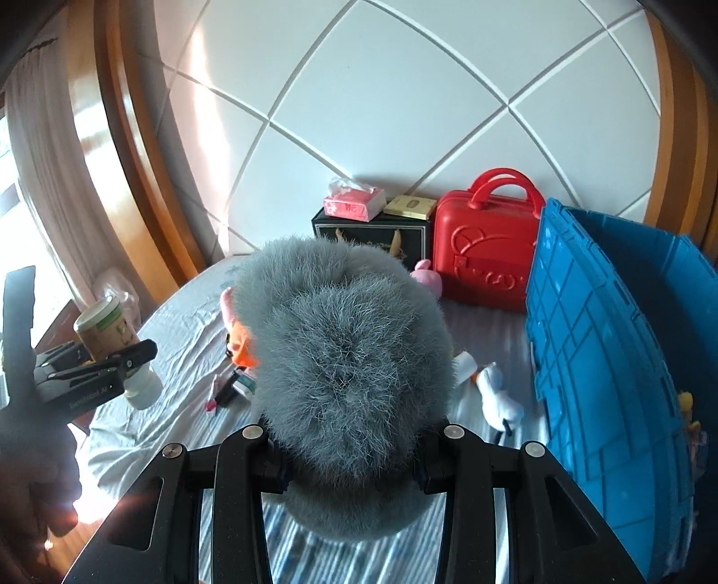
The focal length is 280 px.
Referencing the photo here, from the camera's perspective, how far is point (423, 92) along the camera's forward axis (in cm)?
46.4

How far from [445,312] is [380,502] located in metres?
0.56

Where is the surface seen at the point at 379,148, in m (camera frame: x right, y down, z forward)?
(0.063, -0.386, 0.594)

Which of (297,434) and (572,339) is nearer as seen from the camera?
(297,434)

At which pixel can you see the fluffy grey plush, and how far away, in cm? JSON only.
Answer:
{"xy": [346, 360], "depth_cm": 8.0}

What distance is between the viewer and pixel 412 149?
0.57m

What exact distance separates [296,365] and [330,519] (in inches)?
2.34

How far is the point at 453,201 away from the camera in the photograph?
0.50 meters

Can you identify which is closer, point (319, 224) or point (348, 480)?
point (348, 480)

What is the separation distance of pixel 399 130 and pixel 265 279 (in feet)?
2.05

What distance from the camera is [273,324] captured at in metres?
0.09

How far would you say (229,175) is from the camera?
0.74 m

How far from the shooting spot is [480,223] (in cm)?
46.2

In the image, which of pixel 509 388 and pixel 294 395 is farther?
pixel 509 388

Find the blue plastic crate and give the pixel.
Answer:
(601, 360)

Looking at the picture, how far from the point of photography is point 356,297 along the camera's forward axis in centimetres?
8.4

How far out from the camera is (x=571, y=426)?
223 mm

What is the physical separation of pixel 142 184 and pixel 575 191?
4.391 ft

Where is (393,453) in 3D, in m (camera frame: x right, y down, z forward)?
(0.013, 0.046, 0.079)
